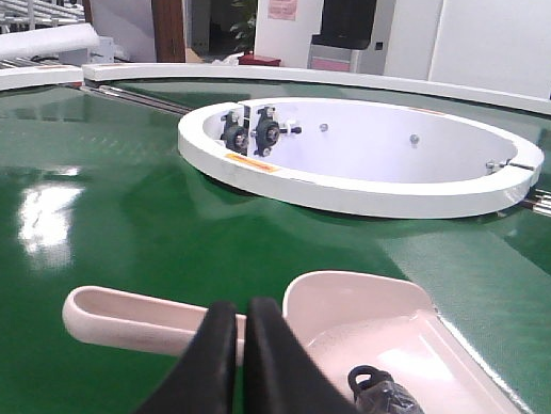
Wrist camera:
how far is it the surface at (502, 238) to the dustpan at pixel (362, 312) Answer: 28.3 centimeters
What's the distance to the surface at (465, 34) from the camera position? Answer: 369.2 centimeters
Quick one: depth of the dustpan at pixel (362, 312)? Answer: 42.8 centimeters
Depth order question: does the surface at (171, 304) come after the surface at (502, 238) going away from the camera? Yes or no? Answer: no
I'd like to know the distance between the surface at (195, 68) and the surface at (539, 233). Answer: 115.9 centimeters
